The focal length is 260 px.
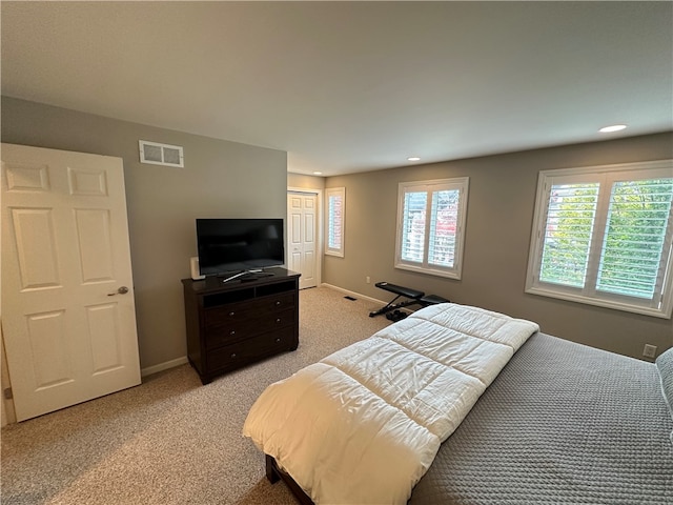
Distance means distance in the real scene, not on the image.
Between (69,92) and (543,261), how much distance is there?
14.8 feet

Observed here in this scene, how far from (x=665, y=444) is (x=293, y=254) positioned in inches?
188

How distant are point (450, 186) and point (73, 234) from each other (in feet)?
13.5

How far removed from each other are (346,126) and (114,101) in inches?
69.3

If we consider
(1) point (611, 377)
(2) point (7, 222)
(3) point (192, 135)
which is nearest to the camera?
(1) point (611, 377)

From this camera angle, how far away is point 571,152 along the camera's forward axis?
2744 mm

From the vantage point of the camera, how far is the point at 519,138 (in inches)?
102

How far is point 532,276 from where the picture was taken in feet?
10.1

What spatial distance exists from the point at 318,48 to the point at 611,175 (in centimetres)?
308

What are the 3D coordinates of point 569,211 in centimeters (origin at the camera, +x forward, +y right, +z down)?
(280, 252, -44)

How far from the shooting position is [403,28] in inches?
43.4

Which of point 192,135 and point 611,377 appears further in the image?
point 192,135

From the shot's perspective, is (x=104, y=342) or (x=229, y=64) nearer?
(x=229, y=64)

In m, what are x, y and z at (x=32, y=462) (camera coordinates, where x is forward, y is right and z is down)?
(1.60, -1.89, 1.30)

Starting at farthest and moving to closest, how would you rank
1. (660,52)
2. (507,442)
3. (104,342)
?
(104,342) > (660,52) > (507,442)

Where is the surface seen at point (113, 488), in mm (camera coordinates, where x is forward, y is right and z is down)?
(1460, -1262, 1334)

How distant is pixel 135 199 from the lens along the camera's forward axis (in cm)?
234

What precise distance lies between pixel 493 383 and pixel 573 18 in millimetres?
1694

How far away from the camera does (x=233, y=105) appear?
75.7 inches

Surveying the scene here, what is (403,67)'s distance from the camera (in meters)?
1.40

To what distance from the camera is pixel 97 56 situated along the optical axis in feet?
4.36

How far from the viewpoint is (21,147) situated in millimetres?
1748

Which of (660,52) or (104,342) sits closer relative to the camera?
(660,52)
